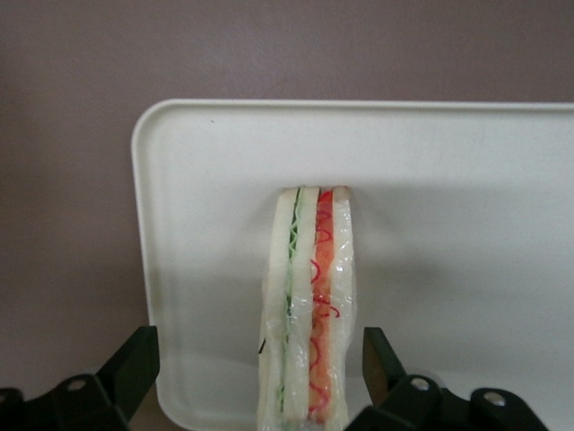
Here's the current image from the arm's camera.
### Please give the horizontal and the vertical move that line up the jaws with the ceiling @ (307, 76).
Not in view

### Can you see a sandwich? Answer yes or no.
Yes

